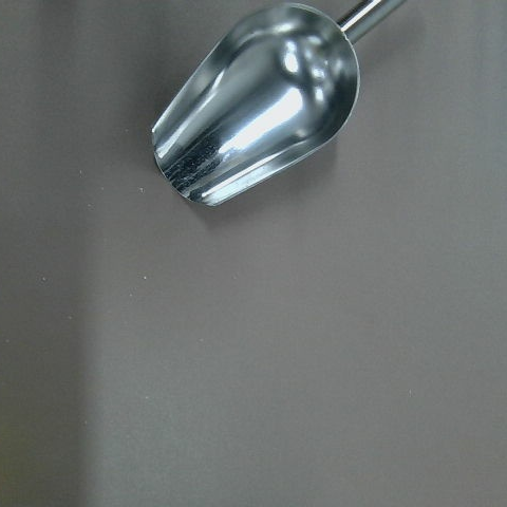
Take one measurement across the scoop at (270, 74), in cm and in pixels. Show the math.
Actual size ≈ 9.6 cm
Opposite edges: (228, 32), (332, 137)
Apparent size = sqrt((332 - 228)^2 + (137 - 32)^2) = 148 px
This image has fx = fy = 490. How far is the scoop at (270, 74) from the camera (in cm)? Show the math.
Depth = focal length * actual size / apparent size = 490 * 9.6 / 148 = 31.8 cm
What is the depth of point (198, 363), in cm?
35.2
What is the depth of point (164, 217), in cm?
34.7
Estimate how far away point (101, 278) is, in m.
0.344
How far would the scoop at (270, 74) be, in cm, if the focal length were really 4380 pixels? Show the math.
Depth = focal length * actual size / apparent size = 4380 * 9.6 / 148 = 284.1 cm
